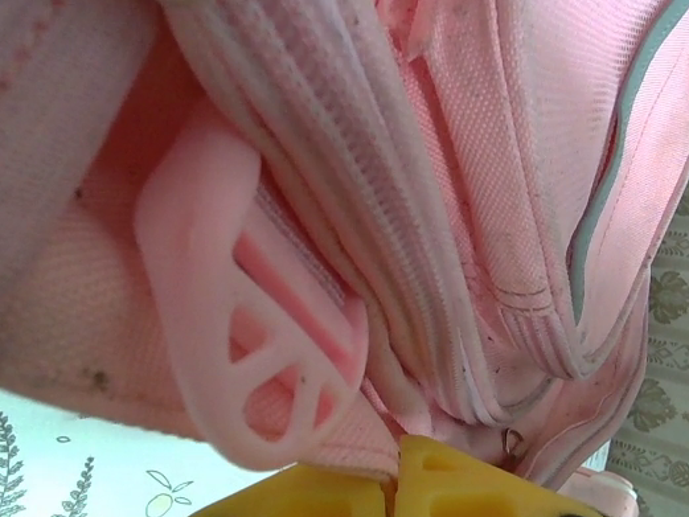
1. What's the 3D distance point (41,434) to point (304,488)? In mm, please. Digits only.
95
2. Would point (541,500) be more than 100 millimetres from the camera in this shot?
no
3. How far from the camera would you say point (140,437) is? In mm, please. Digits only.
154
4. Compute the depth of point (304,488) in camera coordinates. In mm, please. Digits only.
72
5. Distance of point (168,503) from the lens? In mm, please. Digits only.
163
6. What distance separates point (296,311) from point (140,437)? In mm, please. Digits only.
112
